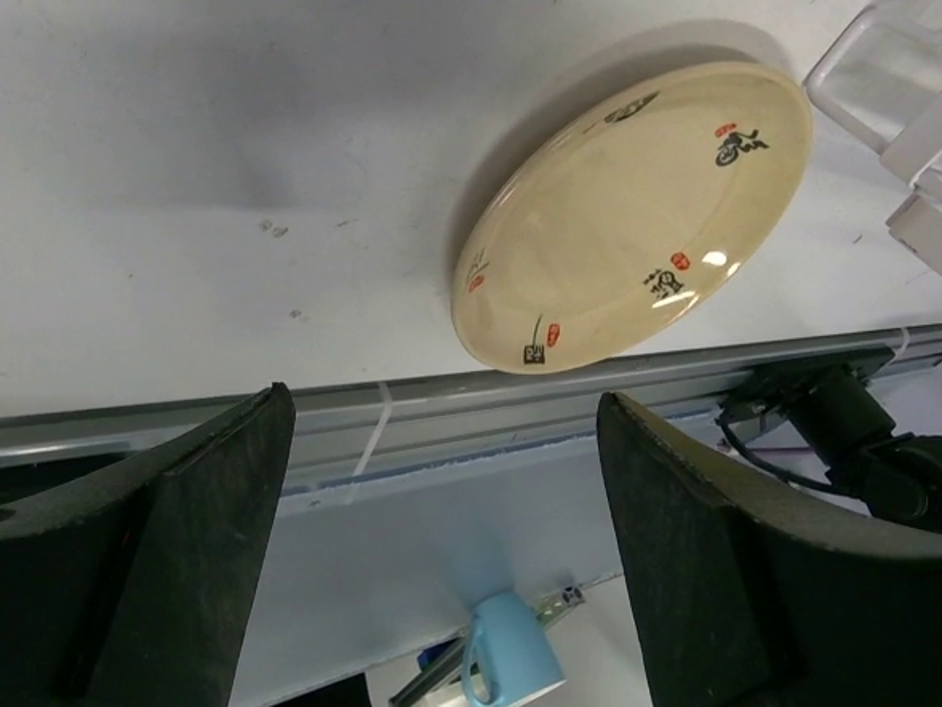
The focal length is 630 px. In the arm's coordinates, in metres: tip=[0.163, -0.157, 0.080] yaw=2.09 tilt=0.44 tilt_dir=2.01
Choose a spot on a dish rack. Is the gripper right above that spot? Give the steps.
Dish rack: at (930, 147)
Where the gripper would land: (346, 203)
Offset right in the image ≈ 0.175 m
Offset up in the image ≈ 0.008 m
Image right, in the arm's axes = (cos(yaw), sin(yaw)) = (cos(2.09), sin(2.09)) = (-0.496, 0.868)
Image up, in the arm's axes = (-sin(yaw), cos(yaw)) = (-0.868, -0.496)
Move = offset right * image right + offset up * image up = 0.175 * (-0.496, 0.868) + 0.008 * (-0.868, -0.496) = (-0.094, 0.148) m
Target = tip + move = (0.163, -0.157) + (-0.094, 0.148) = (0.069, -0.009) m
Length of the move = sqrt((-0.094)^2 + 0.148^2) = 0.175 m
Lined up (within 0.02 m)? 0.175 >= 0.02, so no
